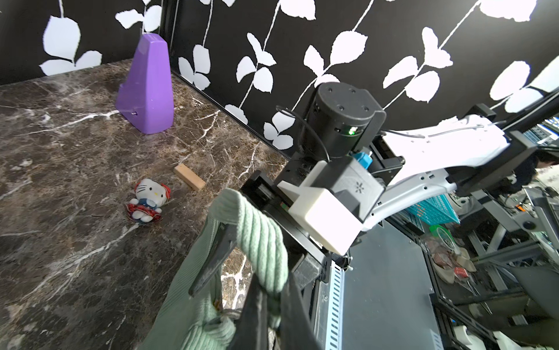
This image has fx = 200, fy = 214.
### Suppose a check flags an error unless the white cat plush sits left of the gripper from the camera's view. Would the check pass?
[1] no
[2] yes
2

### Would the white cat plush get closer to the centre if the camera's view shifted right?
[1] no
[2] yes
1

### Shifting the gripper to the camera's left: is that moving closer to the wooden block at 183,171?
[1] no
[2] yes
2

